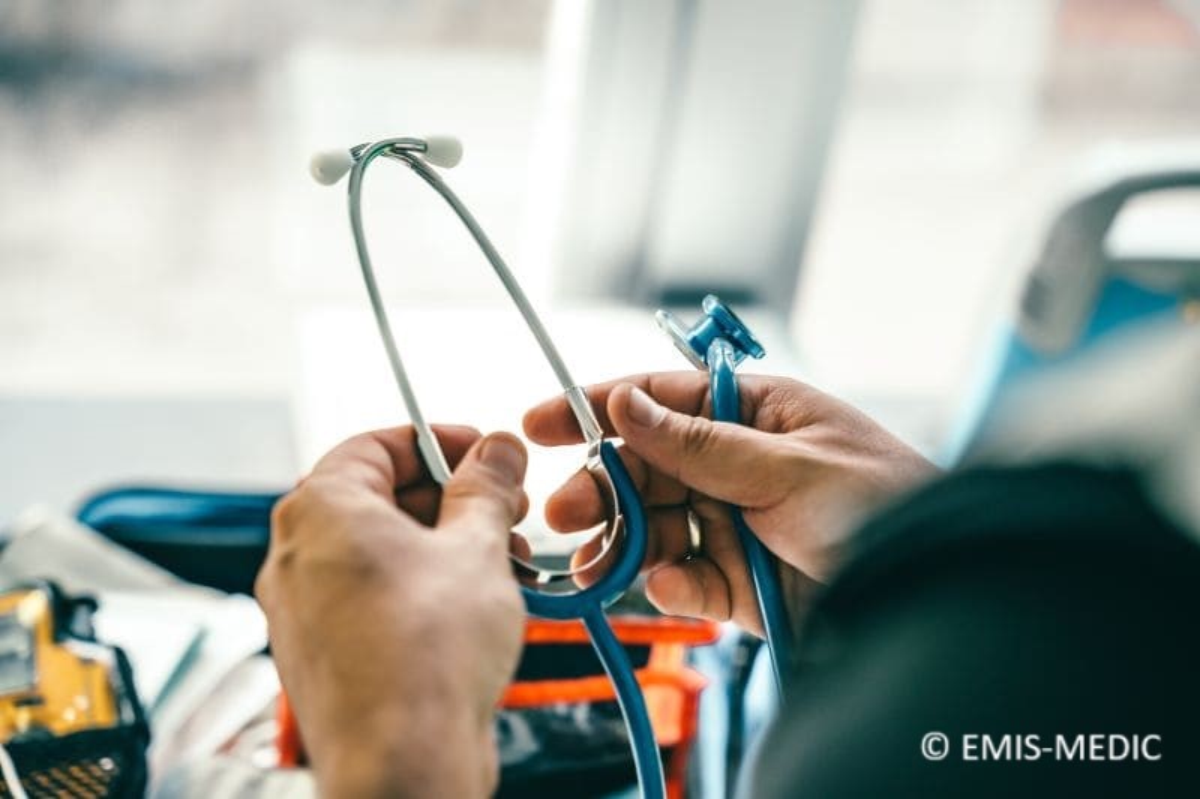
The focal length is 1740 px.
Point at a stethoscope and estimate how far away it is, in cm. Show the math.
Position in the image: (603, 460)
Opposite edges: (401, 141), (779, 685)
Span in pixels = √((779 - 401)² + (685 - 141)²) = 662 px
True span ≈ 23.0 cm
Depth = focal length · true span / span in pixels = 1740 · 23.0 / 662 = 60.5 cm
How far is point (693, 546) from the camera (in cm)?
67.9
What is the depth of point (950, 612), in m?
0.415
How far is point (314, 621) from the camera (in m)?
0.540
